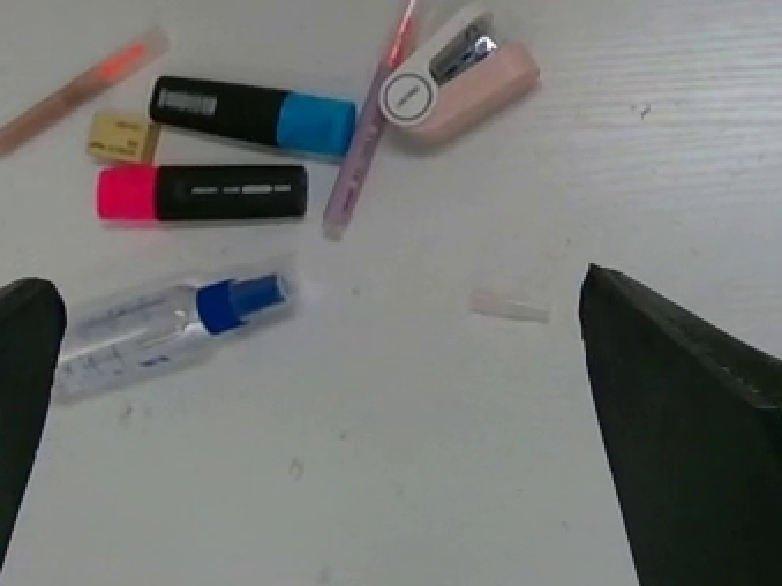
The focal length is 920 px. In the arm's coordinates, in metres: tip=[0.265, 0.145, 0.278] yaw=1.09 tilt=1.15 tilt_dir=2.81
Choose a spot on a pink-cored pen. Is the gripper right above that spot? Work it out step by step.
Pink-cored pen: pixel (370, 125)
Where the gripper would land: (530, 363)
Offset right in the image: about -0.065 m
Offset up in the image: about 0.107 m
Image right, in the arm's axes = (cos(yaw), sin(yaw)) = (cos(1.09), sin(1.09)) = (0.462, 0.887)
Image up, in the arm's axes = (-sin(yaw), cos(yaw)) = (-0.887, 0.462)
Move = offset right * image right + offset up * image up = -0.065 * (0.462, 0.887) + 0.107 * (-0.887, 0.462) = (-0.125, -0.008) m
Target = tip + move = (0.265, 0.145) + (-0.125, -0.008) = (0.140, 0.137) m
Length of the move = sqrt((-0.125)^2 + (-0.008)^2) = 0.125 m
Lined up (within 0.02 m)? 0.125 >= 0.02, so no
